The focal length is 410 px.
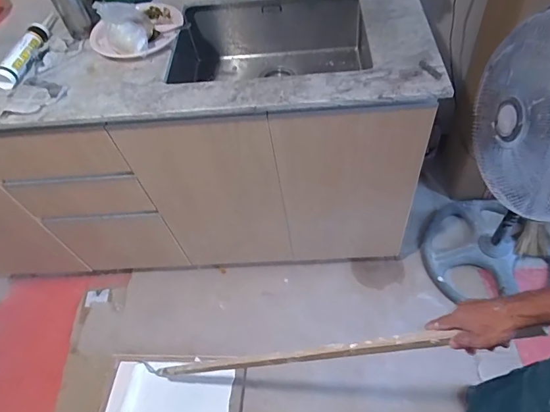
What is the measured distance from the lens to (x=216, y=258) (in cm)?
153.4

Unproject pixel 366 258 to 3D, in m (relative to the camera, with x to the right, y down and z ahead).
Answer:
(0.349, 0.196, 1.561)

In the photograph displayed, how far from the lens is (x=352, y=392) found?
1.35 m

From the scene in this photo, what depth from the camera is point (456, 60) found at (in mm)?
1532

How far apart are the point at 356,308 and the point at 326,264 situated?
7.47 inches

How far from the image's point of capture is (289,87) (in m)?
0.90

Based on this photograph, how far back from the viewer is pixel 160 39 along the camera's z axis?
3.444ft

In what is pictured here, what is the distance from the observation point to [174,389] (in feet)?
4.46

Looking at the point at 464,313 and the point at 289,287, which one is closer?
the point at 464,313

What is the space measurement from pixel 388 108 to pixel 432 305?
0.86 meters

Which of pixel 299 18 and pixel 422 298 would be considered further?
pixel 422 298

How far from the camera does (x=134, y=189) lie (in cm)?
119.0

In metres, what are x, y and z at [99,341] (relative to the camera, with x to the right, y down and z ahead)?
(-0.636, 0.488, 1.546)

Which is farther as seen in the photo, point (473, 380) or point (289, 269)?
point (289, 269)

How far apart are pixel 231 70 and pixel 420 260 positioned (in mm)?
975

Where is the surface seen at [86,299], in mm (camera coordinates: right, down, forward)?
(-740, 362, 1662)

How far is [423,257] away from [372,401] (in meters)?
0.54

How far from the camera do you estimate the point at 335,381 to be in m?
1.35

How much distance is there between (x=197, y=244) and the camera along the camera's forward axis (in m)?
1.45

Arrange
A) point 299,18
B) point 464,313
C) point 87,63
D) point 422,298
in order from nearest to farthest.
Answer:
1. point 464,313
2. point 87,63
3. point 299,18
4. point 422,298

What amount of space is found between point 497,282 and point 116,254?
1.38 meters

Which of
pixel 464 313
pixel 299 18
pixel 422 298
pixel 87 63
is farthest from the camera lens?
pixel 422 298

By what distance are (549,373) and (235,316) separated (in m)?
1.24
